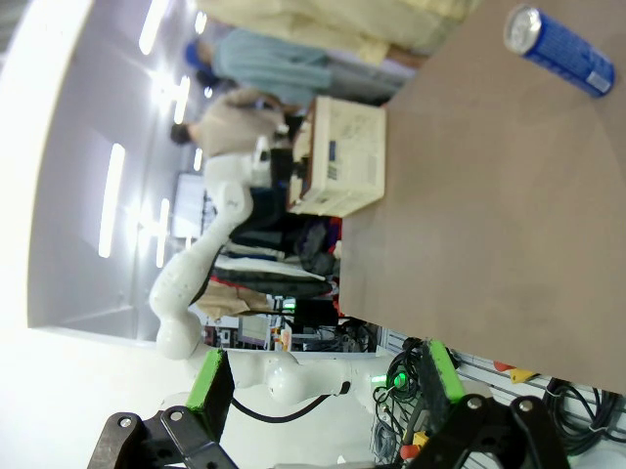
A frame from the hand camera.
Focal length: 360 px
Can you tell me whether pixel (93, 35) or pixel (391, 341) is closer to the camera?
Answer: pixel (391, 341)
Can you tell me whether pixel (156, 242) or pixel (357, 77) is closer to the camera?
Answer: pixel (357, 77)
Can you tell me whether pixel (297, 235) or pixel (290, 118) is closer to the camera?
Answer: pixel (297, 235)
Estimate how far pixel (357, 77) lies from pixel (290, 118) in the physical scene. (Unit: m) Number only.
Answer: 0.8
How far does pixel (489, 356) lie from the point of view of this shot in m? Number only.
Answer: 0.4
